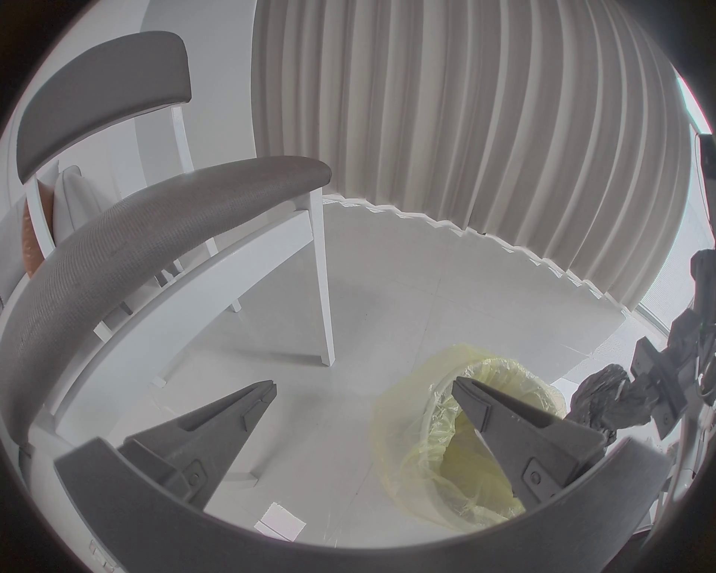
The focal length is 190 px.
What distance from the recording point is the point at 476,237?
1.151 m

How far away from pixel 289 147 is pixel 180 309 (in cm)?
177.9

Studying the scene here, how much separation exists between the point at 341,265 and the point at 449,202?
87.4 centimetres

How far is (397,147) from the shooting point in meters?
1.077

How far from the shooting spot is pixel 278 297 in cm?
65.7

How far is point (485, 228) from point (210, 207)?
144.6 centimetres

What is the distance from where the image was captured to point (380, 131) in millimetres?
1011

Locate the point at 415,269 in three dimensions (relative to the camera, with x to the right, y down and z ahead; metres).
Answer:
(0.250, -0.076, 0.821)

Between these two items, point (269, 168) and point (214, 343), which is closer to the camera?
point (269, 168)

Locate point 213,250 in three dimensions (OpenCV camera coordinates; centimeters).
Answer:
(-38.6, -10.0, 43.9)

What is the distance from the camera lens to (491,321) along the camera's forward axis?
619 millimetres

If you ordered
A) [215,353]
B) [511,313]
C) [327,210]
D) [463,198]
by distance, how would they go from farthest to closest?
[327,210] > [463,198] > [511,313] > [215,353]

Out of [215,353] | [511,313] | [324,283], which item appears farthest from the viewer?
[511,313]

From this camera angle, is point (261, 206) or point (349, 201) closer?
point (261, 206)

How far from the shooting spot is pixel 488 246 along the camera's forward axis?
1058 millimetres

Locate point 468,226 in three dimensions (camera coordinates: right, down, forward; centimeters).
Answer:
(76.0, -41.6, 118.8)

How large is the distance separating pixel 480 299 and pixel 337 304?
0.566 meters

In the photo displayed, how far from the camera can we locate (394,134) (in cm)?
102.5

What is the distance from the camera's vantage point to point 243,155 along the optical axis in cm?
138.1

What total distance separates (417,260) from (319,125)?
1.199 m

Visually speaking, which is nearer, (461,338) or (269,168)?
(269,168)

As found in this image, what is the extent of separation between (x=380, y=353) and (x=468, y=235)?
105.4 cm

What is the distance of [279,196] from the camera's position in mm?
144
